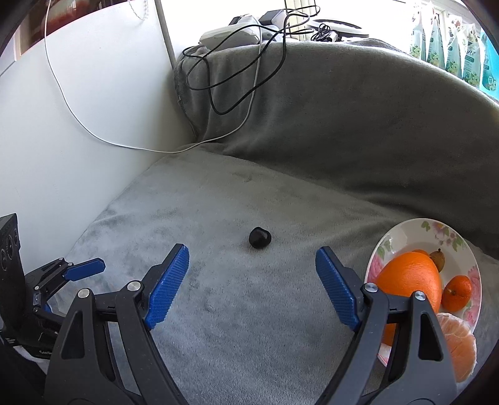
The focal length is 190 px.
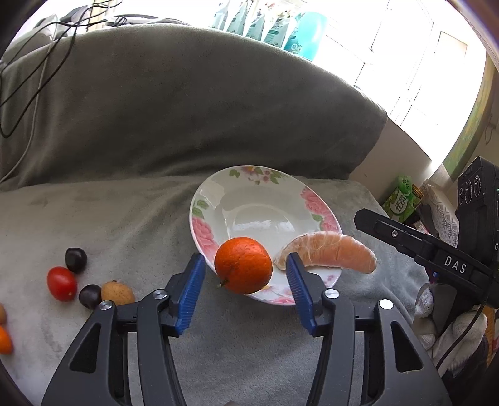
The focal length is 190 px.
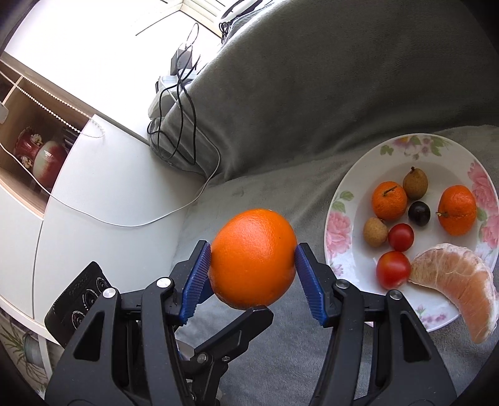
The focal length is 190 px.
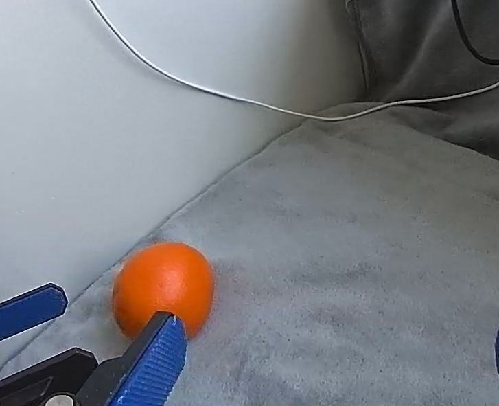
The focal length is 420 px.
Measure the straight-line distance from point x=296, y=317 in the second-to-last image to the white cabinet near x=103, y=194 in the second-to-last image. 483 millimetres
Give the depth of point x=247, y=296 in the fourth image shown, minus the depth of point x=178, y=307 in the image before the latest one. 220 millimetres
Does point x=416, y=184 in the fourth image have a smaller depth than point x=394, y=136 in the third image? no
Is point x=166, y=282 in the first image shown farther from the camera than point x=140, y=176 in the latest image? no
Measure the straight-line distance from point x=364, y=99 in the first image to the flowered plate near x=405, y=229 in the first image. 155 millimetres
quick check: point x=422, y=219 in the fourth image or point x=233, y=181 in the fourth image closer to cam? point x=422, y=219 in the fourth image
